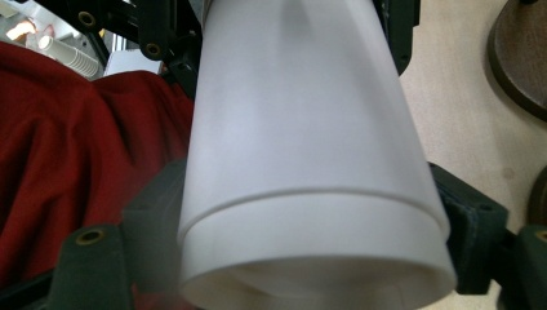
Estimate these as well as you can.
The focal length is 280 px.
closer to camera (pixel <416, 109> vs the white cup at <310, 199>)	The white cup at <310, 199>
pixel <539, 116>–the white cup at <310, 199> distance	18 centimetres
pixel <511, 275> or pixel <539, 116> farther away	Pixel <539, 116>
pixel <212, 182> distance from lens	6 centimetres
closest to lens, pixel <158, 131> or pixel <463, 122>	Pixel <463, 122>
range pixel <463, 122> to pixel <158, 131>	24 centimetres
